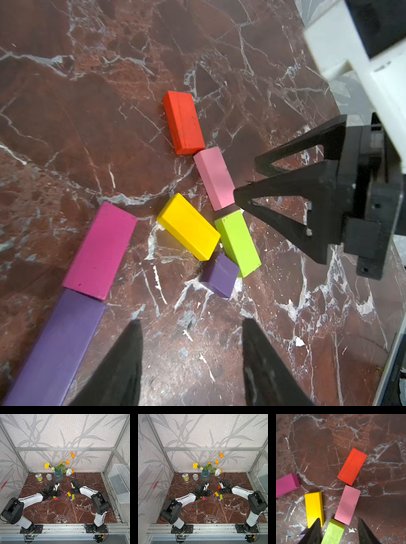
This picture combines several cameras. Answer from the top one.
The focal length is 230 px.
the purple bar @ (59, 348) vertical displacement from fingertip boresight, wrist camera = down by 4.7 centimeters
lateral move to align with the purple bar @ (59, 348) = left by 8.0 centimeters
